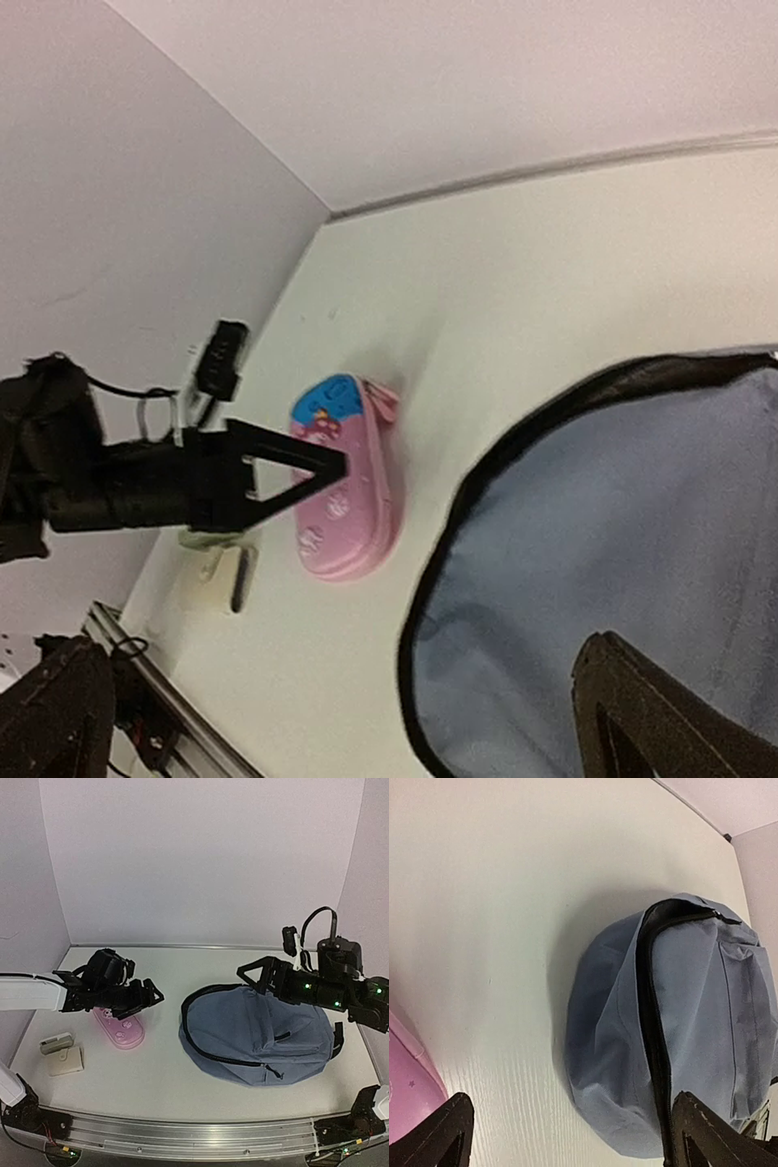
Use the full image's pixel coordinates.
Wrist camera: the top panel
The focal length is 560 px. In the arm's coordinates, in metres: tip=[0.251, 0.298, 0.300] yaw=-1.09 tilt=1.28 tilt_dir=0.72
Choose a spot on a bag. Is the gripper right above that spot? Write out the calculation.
Bag: at (684, 551)
Spot straight below the gripper: (659, 723)
Gap right in the picture ≈ 0.048 m
Gap up in the picture ≈ 0.079 m
Picture right, in the arm's axes = (cos(yaw), sin(yaw)) = (cos(-1.09), sin(-1.09)) = (0.462, -0.887)
Picture up, in the arm's axes = (-sin(yaw), cos(yaw)) = (0.887, 0.462)
Move = gap right × picture right + gap up × picture up = 0.048 × (0.462, -0.887) + 0.079 × (0.887, 0.462) = (0.092, -0.006) m
Goal = tip + move = (0.251, 0.298) + (0.092, -0.006) = (0.343, 0.292) m
Length of the move = √(0.092² + (-0.006)²) = 0.092 m
Lined up (within 0.02 m)? 0.092 ≥ 0.02, so no
